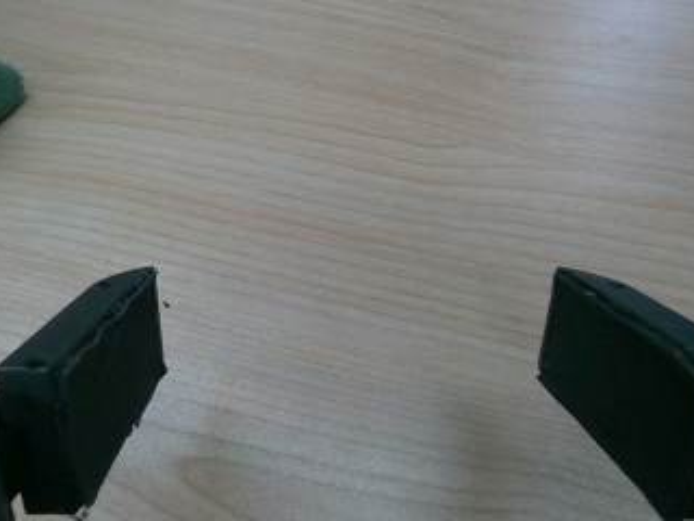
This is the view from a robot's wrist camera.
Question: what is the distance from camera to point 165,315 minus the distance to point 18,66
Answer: Around -64 mm.

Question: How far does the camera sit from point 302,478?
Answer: Around 109 mm.

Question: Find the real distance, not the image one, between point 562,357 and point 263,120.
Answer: Around 135 mm.

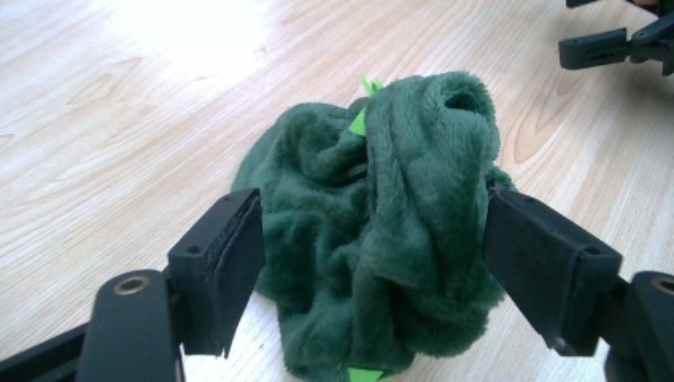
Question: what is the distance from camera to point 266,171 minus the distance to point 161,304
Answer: Around 127 mm.

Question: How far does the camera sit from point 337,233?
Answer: Around 160 mm.

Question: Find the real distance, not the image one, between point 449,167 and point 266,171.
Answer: Around 106 mm.

